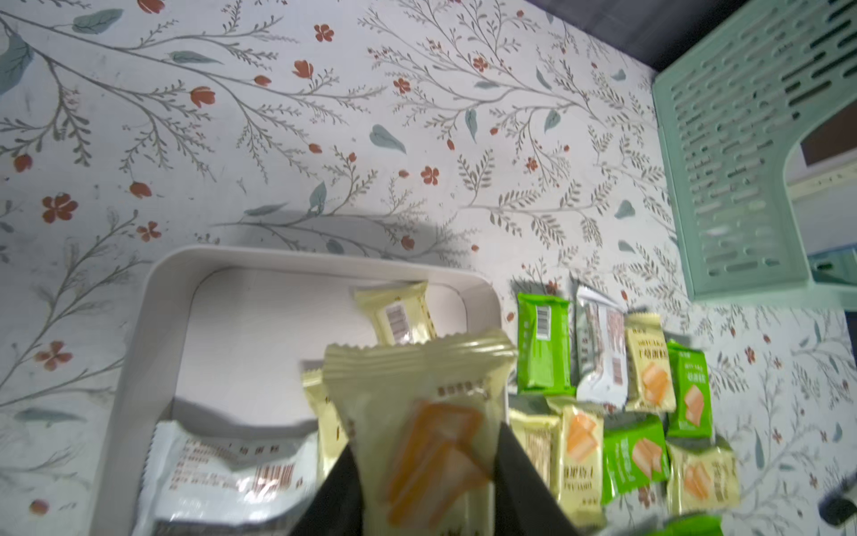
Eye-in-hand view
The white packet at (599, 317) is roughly 4.3 centimeters across.
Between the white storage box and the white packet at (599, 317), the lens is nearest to the white storage box.
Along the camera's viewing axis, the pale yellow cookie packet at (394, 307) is 20.6 centimeters out.
